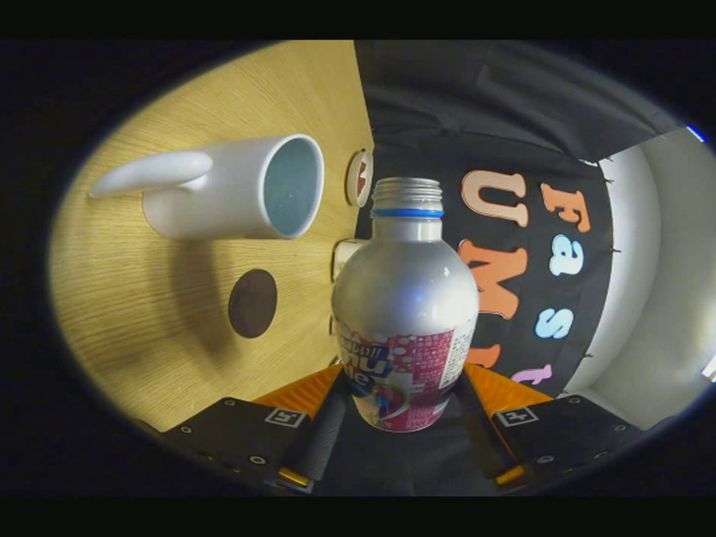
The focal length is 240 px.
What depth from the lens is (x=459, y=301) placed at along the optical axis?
0.088 m

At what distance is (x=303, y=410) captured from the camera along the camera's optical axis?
0.085m

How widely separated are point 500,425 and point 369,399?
7.1cm

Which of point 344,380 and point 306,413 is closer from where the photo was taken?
point 306,413

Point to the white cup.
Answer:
[241,190]

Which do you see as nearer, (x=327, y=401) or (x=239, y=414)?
(x=239, y=414)

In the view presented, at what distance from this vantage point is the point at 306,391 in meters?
0.104

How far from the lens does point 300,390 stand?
4.13 inches

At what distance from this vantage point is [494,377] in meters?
0.100

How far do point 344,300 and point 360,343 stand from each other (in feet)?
0.070

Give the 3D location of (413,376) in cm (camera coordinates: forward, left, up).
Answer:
(9.3, -2.3, -5.4)

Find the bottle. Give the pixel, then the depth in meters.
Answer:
(404, 298), 0.085 meters

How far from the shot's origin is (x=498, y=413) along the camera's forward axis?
0.064m

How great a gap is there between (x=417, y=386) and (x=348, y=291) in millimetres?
60

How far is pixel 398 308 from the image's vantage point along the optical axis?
85 millimetres

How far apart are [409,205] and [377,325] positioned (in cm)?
5.5

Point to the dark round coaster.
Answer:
[253,303]

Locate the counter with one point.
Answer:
(158, 329)

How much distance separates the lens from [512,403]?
0.239ft

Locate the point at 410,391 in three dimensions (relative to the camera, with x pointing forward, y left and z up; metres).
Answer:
(0.098, -0.023, -0.067)
